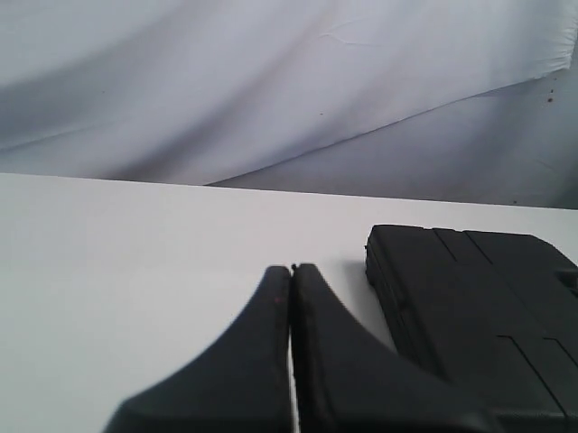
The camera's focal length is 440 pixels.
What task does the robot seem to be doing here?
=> Unclear, maybe approaching the black object
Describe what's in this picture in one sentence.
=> A dark gripper points over a white tabletop toward a black, case-like object with grooved panels on the right, with a wrinkled pale sheet hanging behind.
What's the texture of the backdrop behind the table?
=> wrinkled, fabric-like folds
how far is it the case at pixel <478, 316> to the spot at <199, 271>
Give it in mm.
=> about 289 millimetres
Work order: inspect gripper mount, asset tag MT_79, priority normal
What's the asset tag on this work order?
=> MT_79
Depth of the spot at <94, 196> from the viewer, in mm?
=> about 651 millimetres
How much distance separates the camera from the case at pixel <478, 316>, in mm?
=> about 386 millimetres
